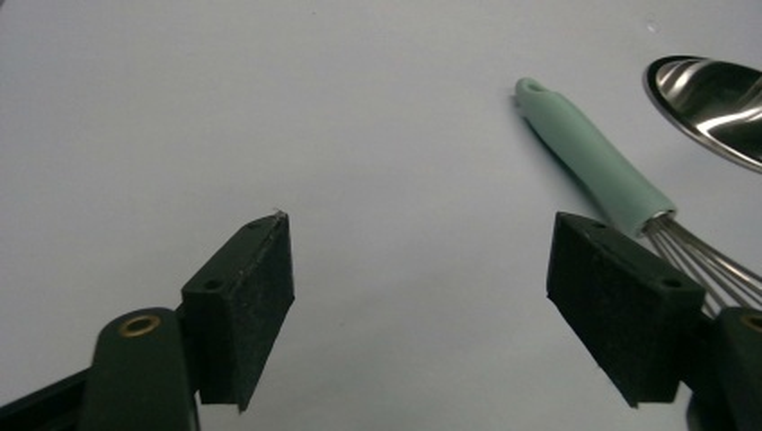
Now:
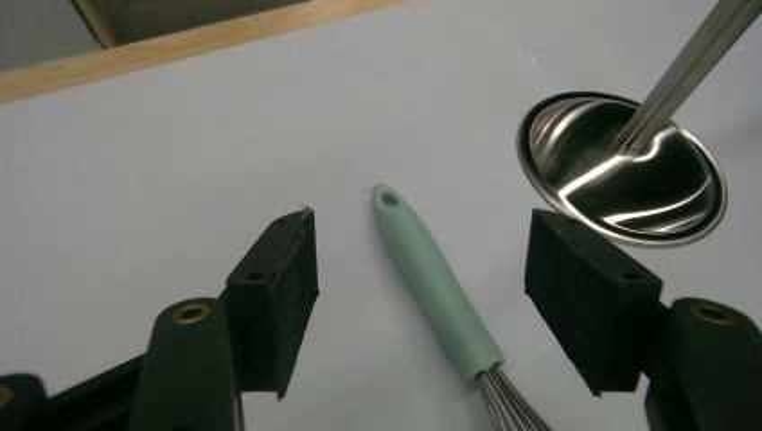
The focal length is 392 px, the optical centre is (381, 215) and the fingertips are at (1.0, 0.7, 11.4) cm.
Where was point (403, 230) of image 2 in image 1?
[556, 110]
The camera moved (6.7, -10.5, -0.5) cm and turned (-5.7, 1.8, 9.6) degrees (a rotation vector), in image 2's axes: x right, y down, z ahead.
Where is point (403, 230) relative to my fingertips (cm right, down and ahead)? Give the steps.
Match in image 1: (556, 110)
Lens distortion: small
Without the rotation = (556, 110) rotated by (5.7, -1.8, -9.6) degrees = (524, 41)
Disparity in y = 41 − 230 = -189 px
Pixels from centre = 41 − 215 = -174 px
Depth = (focal length × move down − pixels from centre × move ahead) ÷ disparity = (392 × (-10.5) − (-174) × (-0.5)) ÷ (-189) = (-4116 − 87) ÷ (-189) = -4203 ÷ (-189) = 22.2 cm
Right of the camera = (x − centre x) × depth ÷ focal length = (403 − 381) × 22.2 ÷ 392 = 1.2 cm
Down from the camera = (y − centre y) × depth ÷ focal length = (230 − 215) × 22.2 ÷ 392 = 0.8 cm
Offset = (right, down, depth) − fingertips = (1.2, 0.8, 22.2) − (1.0, 0.7, 11.4) = (0.2, 0.1, 10.8) cm
Between the fingers? no
